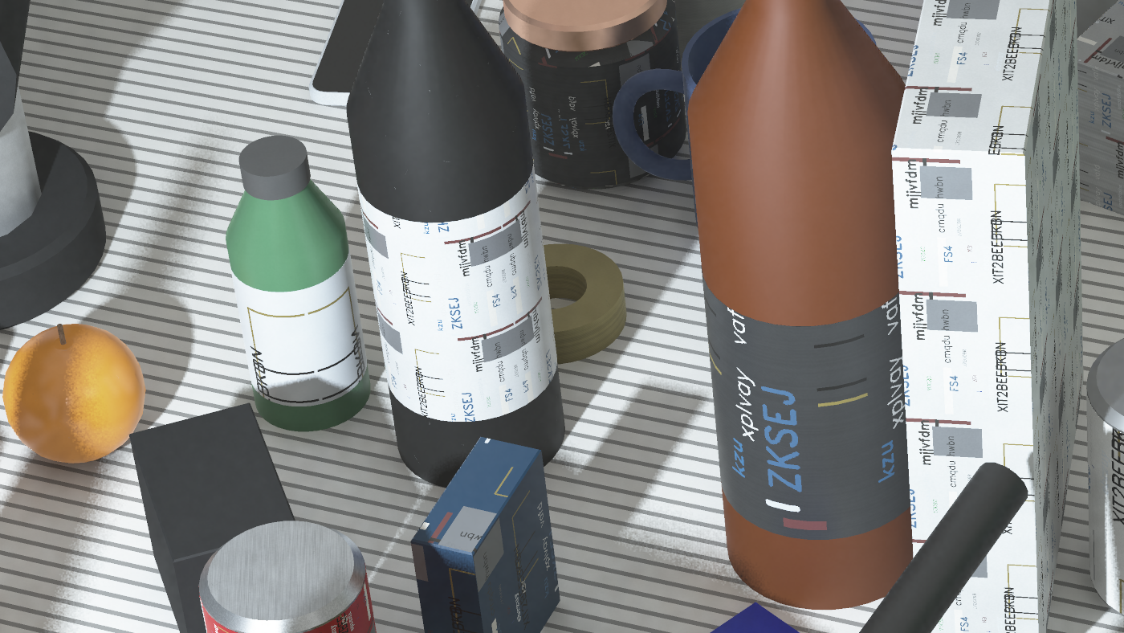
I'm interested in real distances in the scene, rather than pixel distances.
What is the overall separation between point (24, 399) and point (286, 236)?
141mm

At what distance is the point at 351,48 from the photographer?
2.122 meters

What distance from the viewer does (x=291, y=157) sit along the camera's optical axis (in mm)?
1837

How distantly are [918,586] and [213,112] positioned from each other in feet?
2.079

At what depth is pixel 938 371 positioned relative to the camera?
1642mm

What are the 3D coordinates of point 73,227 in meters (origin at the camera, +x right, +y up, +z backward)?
(-0.231, 0.042, -1.983)

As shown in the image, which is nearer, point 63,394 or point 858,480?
point 858,480

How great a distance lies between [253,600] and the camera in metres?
1.636

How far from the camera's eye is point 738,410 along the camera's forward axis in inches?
68.14

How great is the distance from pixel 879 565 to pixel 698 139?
223 mm

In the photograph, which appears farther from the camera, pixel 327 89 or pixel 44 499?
pixel 327 89

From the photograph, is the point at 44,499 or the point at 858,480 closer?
the point at 858,480

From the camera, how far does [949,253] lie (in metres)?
1.604

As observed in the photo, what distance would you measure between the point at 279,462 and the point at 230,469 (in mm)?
114

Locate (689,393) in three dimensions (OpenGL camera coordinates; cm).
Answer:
(5.8, -3.5, -190.0)

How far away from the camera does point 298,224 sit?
6.042 ft

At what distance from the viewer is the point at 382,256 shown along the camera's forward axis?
1796mm

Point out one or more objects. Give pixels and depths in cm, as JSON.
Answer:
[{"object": "box", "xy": [489, 546], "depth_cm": 171.3}]
